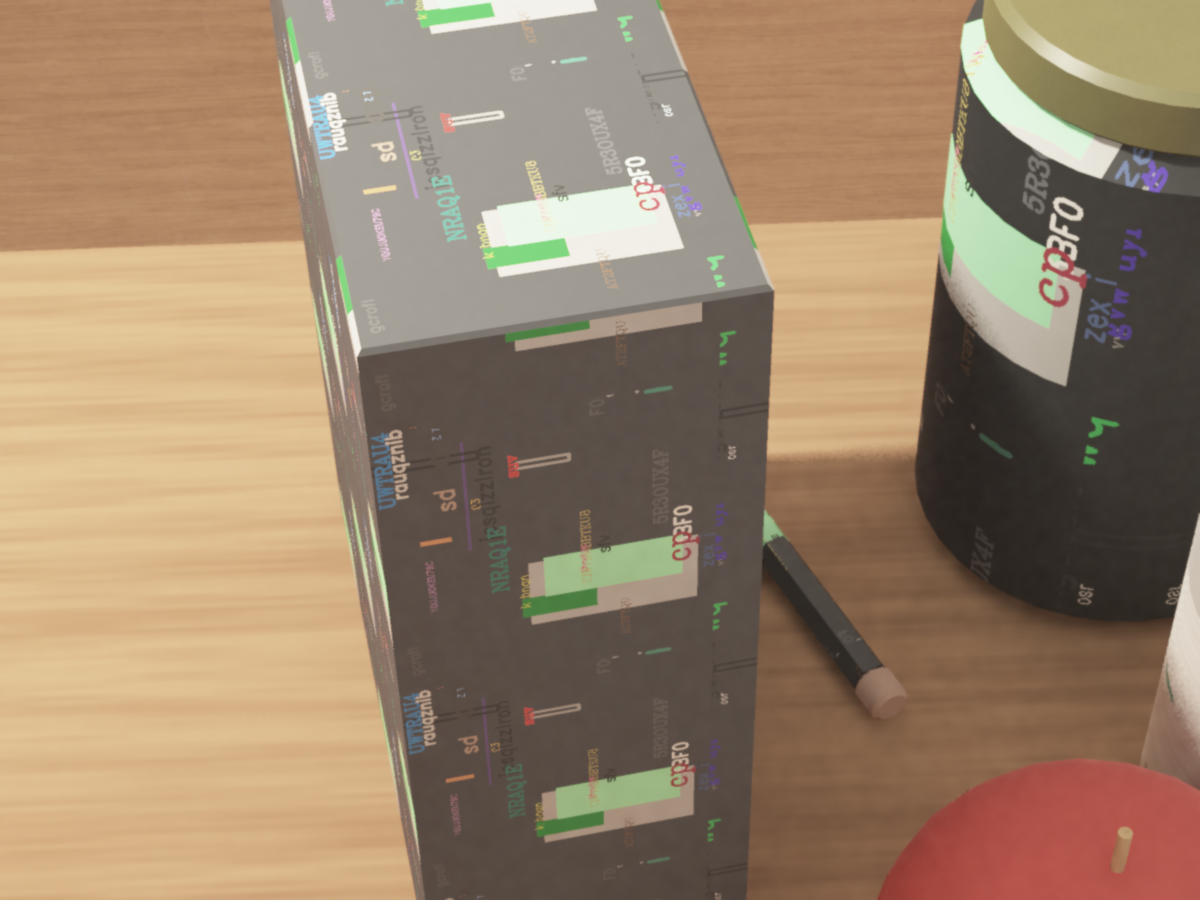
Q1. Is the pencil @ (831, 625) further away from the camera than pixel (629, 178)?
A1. yep

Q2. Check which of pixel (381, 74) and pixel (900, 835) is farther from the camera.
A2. pixel (900, 835)

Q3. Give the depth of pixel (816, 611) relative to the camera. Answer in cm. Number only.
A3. 54.5

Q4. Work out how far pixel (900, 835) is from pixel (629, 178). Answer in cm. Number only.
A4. 19.9

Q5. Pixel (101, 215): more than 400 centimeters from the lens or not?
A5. nope

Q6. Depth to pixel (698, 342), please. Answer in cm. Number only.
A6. 35.6

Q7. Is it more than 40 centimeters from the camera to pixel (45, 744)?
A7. yep

